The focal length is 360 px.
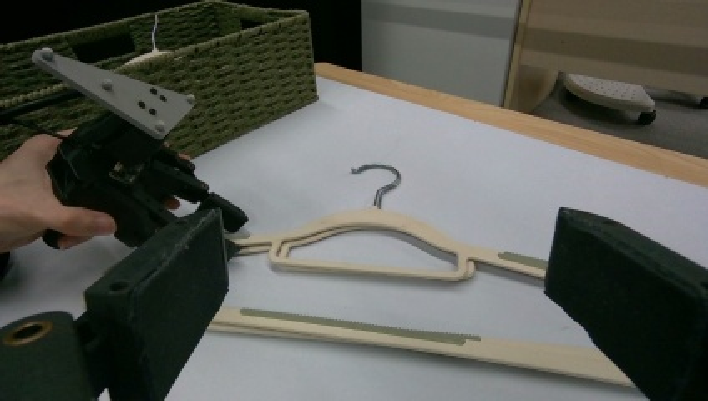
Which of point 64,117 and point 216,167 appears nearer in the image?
point 64,117

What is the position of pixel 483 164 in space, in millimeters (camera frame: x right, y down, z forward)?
(136, -37, 378)

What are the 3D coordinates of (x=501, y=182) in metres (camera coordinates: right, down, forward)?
(0.144, -0.017, 0.352)

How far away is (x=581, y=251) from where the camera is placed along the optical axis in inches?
3.26

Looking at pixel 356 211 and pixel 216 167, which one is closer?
pixel 356 211

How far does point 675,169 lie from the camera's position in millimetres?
377

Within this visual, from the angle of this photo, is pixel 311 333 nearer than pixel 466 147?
Yes

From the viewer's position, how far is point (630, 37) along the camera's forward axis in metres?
1.115

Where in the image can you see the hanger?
(368,229)

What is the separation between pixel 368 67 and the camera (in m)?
1.760

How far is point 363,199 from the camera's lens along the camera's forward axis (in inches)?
13.77

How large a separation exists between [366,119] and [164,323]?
1.440ft

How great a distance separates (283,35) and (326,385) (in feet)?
1.338

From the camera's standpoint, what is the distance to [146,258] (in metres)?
0.068

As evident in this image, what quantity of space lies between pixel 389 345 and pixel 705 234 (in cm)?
26.5

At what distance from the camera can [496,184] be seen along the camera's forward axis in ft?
1.153

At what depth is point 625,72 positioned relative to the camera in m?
1.166

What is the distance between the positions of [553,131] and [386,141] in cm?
21.7
